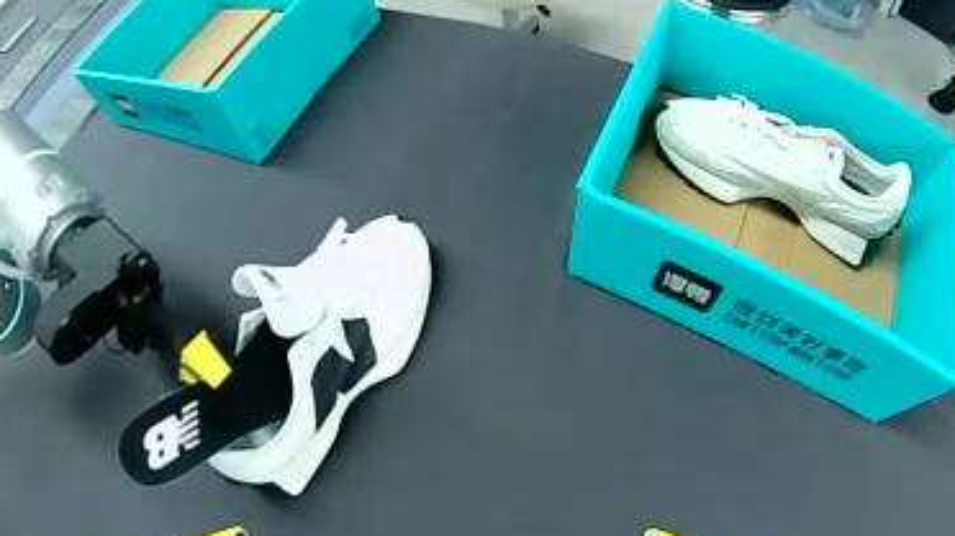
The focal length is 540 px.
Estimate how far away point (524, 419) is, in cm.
48.0
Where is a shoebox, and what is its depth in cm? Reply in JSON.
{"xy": [874, 334], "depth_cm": 32.1}
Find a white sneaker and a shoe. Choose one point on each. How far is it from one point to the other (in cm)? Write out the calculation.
White sneaker: at (735, 150), depth ≈ 45.8 cm
Shoe: at (347, 303), depth ≈ 46.1 cm
Offset across the image ≈ 40.5 cm
Depth offset = 46.1 - 45.8 = 0.3 cm
Total distance = √(offset across the image² + depth offset²) = √(40.5² + 0.3²) = 40.5 cm
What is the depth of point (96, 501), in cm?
51.5
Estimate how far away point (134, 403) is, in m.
0.55
